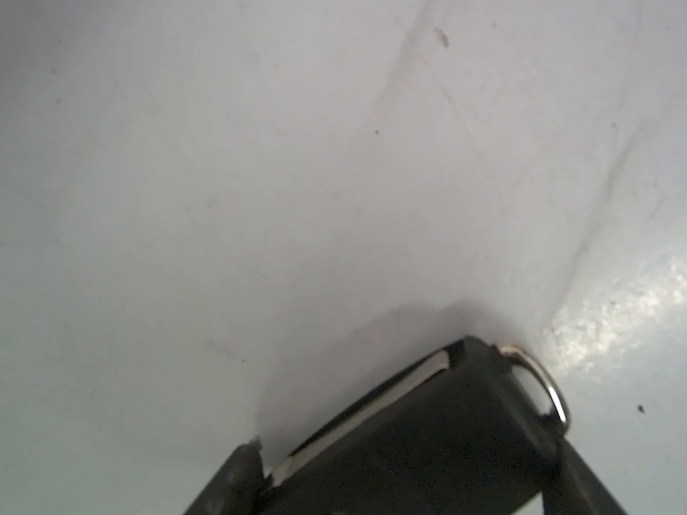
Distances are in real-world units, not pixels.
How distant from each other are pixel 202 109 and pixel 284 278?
1.43 inches

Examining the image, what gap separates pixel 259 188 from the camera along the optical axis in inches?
3.46

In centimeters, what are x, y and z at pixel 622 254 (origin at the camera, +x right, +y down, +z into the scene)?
(5.9, -0.1, 8.1)

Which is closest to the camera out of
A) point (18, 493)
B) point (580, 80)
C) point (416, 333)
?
point (580, 80)

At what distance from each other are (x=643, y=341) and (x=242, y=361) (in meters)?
0.091

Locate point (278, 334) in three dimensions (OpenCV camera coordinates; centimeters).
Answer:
(-1.4, 1.6, 9.8)

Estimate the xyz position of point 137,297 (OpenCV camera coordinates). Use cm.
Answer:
(-4.5, 0.8, 9.9)

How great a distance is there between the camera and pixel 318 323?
96mm

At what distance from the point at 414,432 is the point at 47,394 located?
8.8 cm

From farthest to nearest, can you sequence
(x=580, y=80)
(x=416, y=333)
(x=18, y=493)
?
(x=18, y=493), (x=416, y=333), (x=580, y=80)

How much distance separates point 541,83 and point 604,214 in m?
0.029

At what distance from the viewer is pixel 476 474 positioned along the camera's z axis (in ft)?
0.258

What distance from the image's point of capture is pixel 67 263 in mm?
99

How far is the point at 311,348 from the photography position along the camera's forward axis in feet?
0.320

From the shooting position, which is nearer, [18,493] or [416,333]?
[416,333]

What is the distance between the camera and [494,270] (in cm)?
8.6

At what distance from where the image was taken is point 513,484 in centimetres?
7.8

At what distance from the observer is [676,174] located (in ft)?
0.244

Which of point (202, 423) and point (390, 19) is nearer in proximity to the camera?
point (390, 19)

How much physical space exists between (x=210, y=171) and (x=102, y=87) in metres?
0.025

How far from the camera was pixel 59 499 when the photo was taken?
119 mm

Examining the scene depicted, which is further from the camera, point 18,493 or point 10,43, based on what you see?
point 18,493

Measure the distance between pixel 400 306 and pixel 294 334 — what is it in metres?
0.025
